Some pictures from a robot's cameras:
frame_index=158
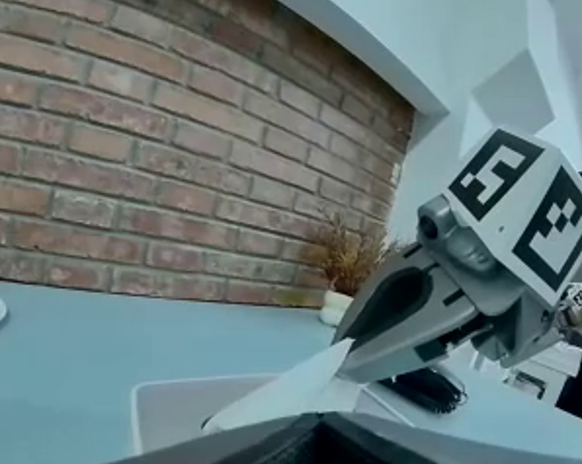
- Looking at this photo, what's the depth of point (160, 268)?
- 22.3 inches
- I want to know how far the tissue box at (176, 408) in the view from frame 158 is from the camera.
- 6.9 inches
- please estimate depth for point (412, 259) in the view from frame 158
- 8.2 inches
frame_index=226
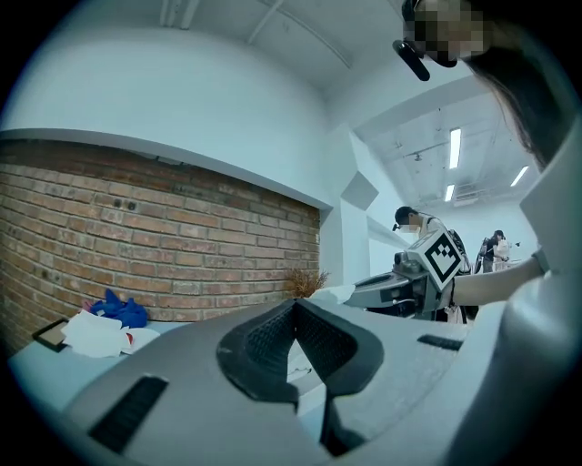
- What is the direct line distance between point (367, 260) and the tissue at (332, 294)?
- 39.0 inches
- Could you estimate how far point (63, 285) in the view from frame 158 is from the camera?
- 18.4 inches
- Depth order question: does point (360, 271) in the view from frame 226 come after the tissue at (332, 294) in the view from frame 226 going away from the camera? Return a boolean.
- true
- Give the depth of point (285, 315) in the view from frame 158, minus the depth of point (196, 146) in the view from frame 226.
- 9.7 inches
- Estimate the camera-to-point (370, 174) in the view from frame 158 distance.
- 33.4 inches
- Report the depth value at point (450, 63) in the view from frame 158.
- 30.9 inches
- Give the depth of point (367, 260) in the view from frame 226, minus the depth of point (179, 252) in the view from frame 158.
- 16.5 inches
